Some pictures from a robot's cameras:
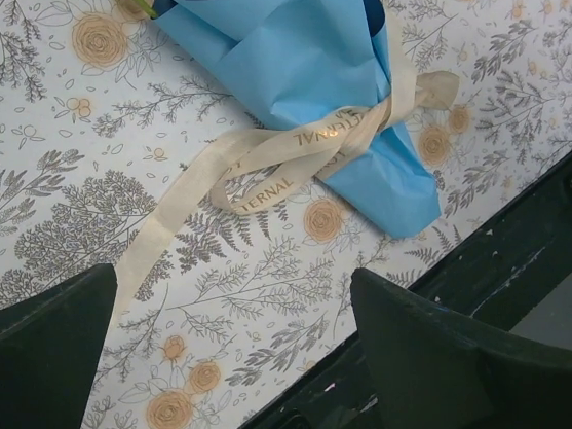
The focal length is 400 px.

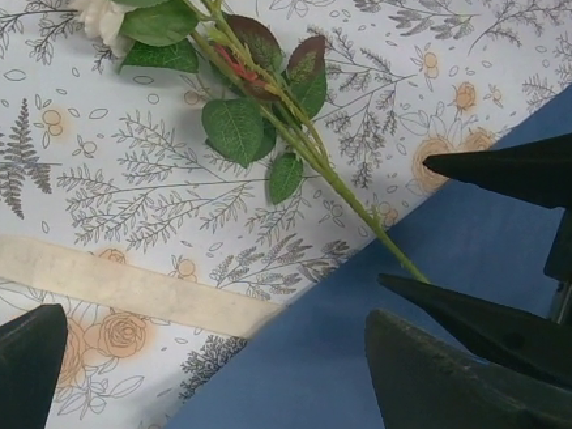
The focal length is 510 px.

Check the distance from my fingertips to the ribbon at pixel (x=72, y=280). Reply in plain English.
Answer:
Straight-line range from the fingertips to the ribbon at pixel (x=72, y=280): 15.0 centimetres.
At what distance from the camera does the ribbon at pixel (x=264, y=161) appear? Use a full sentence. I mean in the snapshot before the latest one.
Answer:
Along the camera's viewing axis, the ribbon at pixel (x=264, y=161) is 32.8 centimetres out.
